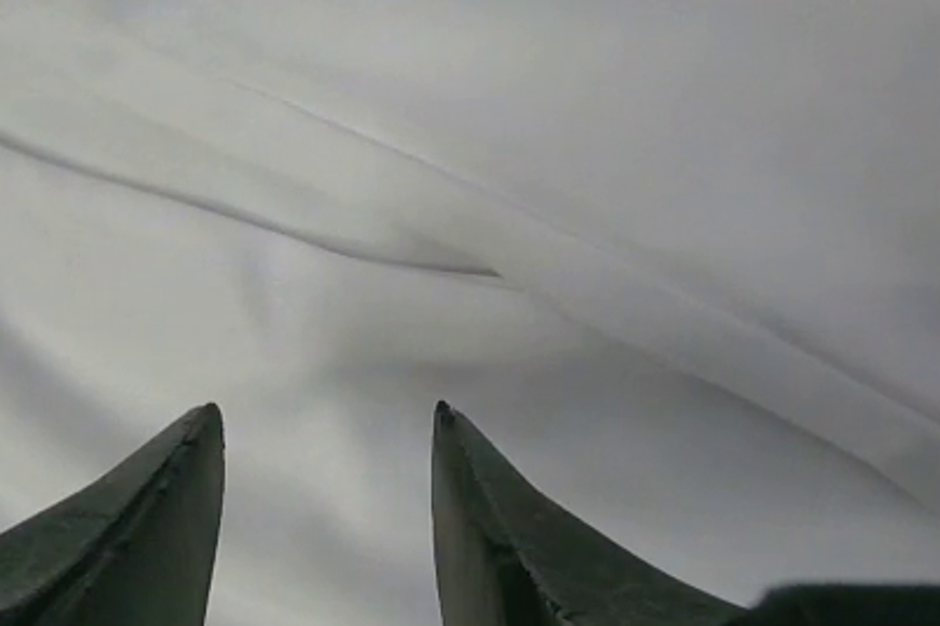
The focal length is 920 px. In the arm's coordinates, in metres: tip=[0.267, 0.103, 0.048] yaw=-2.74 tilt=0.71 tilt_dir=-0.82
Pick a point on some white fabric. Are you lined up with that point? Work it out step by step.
White fabric: at (622, 106)
Spot straight below the gripper: (385, 372)
Offset right in the picture ≈ 0.043 m
Offset up in the picture ≈ 0.052 m
Picture right, in the arm's axes = (cos(yaw), sin(yaw)) = (cos(-2.74), sin(-2.74)) = (-0.920, -0.391)
Picture up, in the arm's axes = (-sin(yaw), cos(yaw)) = (0.391, -0.920)
Move = offset right · picture right + offset up · picture up = 0.043 · (-0.920, -0.391) + 0.052 · (0.391, -0.920) = (-0.019, -0.065) m
New position = tip + move = (0.267, 0.103) + (-0.019, -0.065) = (0.248, 0.038) m
Length of the move = √((-0.019)² + (-0.065)²) = 0.068 m
Lined up (within 0.02 m)? 0.068 ≥ 0.02, so no
